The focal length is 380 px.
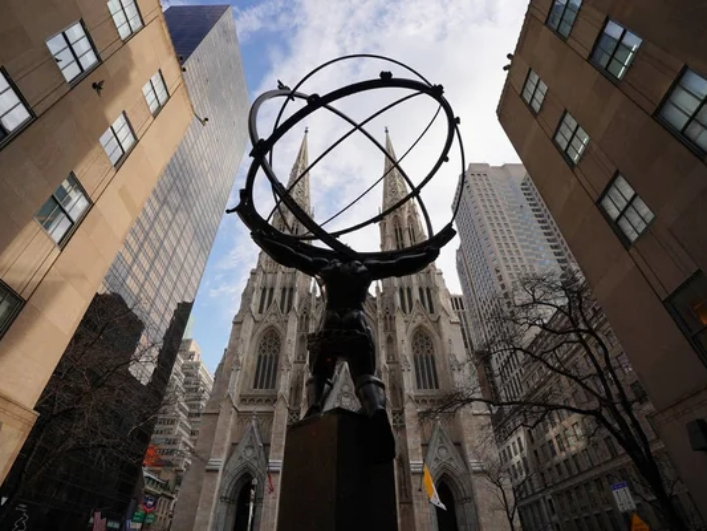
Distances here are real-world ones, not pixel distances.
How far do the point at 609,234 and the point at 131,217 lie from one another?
54.9 feet

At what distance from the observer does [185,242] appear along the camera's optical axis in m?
49.1

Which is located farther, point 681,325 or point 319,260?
point 681,325

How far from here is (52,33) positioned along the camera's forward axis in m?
10.1

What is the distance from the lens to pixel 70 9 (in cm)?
1082

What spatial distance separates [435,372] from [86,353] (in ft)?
94.3

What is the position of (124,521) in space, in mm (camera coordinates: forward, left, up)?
(37839, 23401, -25998)

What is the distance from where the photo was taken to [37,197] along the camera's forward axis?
9851 millimetres

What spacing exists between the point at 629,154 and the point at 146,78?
16786 millimetres

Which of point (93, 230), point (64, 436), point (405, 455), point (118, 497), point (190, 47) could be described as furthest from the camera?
point (190, 47)

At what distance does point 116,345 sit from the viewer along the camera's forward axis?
69.6ft

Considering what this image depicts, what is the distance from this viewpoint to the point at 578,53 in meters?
12.9

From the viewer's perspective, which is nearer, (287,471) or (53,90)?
(287,471)

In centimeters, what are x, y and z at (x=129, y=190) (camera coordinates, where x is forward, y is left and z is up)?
(1416, 855, 285)

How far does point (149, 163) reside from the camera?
1535cm

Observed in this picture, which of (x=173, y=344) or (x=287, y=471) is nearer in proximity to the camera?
(x=287, y=471)

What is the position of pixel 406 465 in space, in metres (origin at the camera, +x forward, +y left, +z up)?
(30.01, -4.13, -15.75)

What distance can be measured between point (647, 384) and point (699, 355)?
6.40ft

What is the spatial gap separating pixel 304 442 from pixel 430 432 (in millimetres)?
30823

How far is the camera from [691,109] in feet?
30.0

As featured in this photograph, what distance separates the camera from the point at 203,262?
5762 centimetres

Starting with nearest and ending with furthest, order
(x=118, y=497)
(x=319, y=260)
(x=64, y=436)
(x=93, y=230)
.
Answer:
1. (x=319, y=260)
2. (x=93, y=230)
3. (x=64, y=436)
4. (x=118, y=497)

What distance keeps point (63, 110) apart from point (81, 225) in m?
3.37
